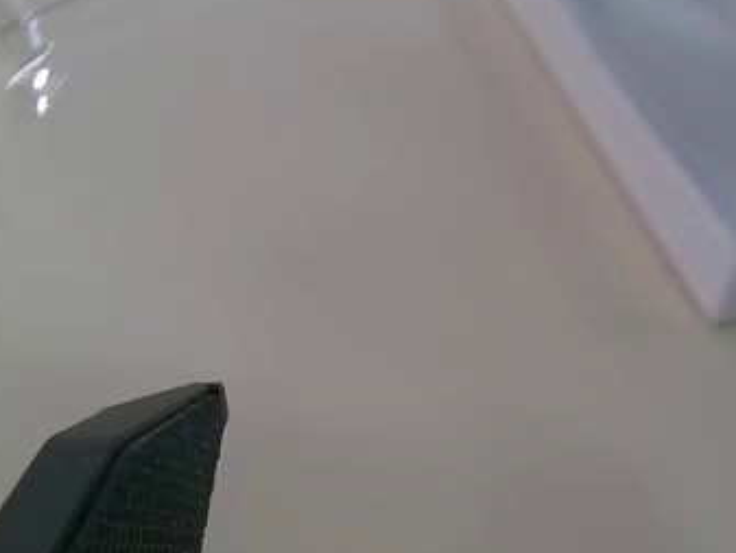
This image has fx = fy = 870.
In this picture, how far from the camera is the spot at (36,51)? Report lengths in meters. 0.269 m
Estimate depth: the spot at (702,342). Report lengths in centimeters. 18.5 cm
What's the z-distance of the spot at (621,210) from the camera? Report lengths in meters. 0.214 m
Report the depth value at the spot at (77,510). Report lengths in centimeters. 6.7 cm
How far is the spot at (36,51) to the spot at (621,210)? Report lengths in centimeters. 17.9 cm
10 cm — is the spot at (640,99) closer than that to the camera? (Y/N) N
